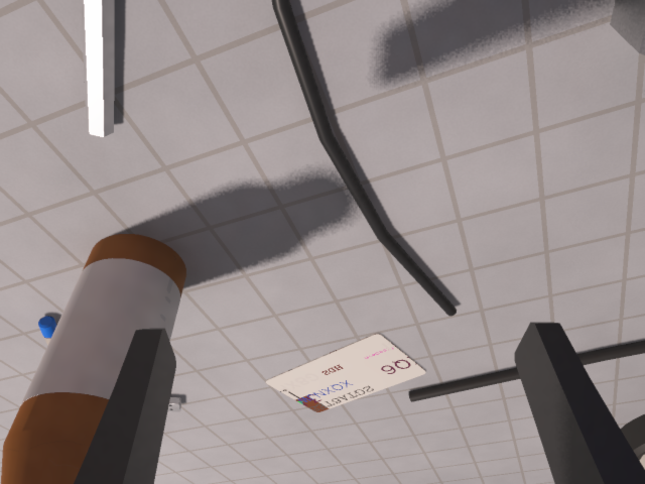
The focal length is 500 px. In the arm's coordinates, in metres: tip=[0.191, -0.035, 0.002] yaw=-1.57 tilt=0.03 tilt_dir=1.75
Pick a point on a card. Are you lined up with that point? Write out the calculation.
Card: pixel (347, 373)
Going straight down, the gripper lands at: (339, 142)
Offset right in the image ≈ 0.011 m
Offset up in the image ≈ -0.165 m
Image right, in the arm's axes = (cos(yaw), sin(yaw)) = (cos(-1.57), sin(-1.57)) = (0.001, -1.000)
Image up, in the arm's axes = (-sin(yaw), cos(yaw)) = (1.000, 0.001)
Move = offset right × image right + offset up × image up = 0.011 × (0.001, -1.000) + (-0.165) × (1.000, 0.001) = (-0.165, -0.011) m
Target = tip + move = (0.191, -0.035) + (-0.165, -0.011) = (0.026, -0.046) m
Distance to move = √((-0.165)² + (-0.011)²) = 0.165 m
Lined up (within 0.02 m)? 0.165 ≥ 0.02, so no
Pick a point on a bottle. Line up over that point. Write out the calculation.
Bottle: pixel (91, 355)
Going straight down, the gripper lands at: (339, 142)
Offset right in the image ≈ -0.088 m
Offset up in the image ≈ -0.049 m
Image right, in the arm's axes = (cos(yaw), sin(yaw)) = (cos(-1.57), sin(-1.57)) = (0.001, -1.000)
Image up, in the arm's axes = (-sin(yaw), cos(yaw)) = (1.000, 0.001)
Move = offset right × image right + offset up × image up = -0.088 × (0.001, -1.000) + (-0.049) × (1.000, 0.001) = (-0.049, 0.088) m
Target = tip + move = (0.191, -0.035) + (-0.049, 0.088) = (0.142, 0.053) m
Distance to move = √((-0.049)² + 0.088²) = 0.101 m
Already lined up (within 0.02 m)? 0.101 ≥ 0.02, so no
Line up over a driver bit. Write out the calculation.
Driver bit: pixel (99, 65)
Going straight down, the gripper lands at: (339, 142)
Offset right in the image ≈ -0.077 m
Offset up in the image ≈ 0.033 m
Image right, in the arm's axes = (cos(yaw), sin(yaw)) = (cos(-1.57), sin(-1.57)) = (0.001, -1.000)
Image up, in the arm's axes = (-sin(yaw), cos(yaw)) = (1.000, 0.001)
Move = offset right × image right + offset up × image up = -0.077 × (0.001, -1.000) + 0.033 × (1.000, 0.001) = (0.033, 0.077) m
Target = tip + move = (0.191, -0.035) + (0.033, 0.077) = (0.224, 0.042) m
Distance to move = √(0.033² + 0.077²) = 0.084 m
Already lined up (within 0.02 m)? 0.084 ≥ 0.02, so no
